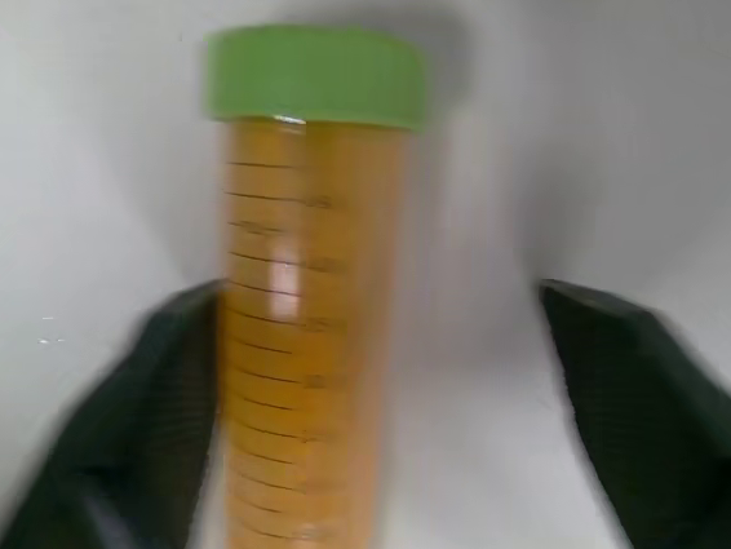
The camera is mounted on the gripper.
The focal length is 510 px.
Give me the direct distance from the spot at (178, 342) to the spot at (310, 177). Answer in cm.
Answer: Roughly 3.0 centimeters in a straight line.
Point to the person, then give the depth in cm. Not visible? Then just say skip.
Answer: skip
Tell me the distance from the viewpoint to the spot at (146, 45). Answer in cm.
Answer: Its depth is about 8.9 centimeters.
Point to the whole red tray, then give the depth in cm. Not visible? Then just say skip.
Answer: skip
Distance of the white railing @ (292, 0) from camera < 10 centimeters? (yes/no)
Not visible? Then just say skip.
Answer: skip
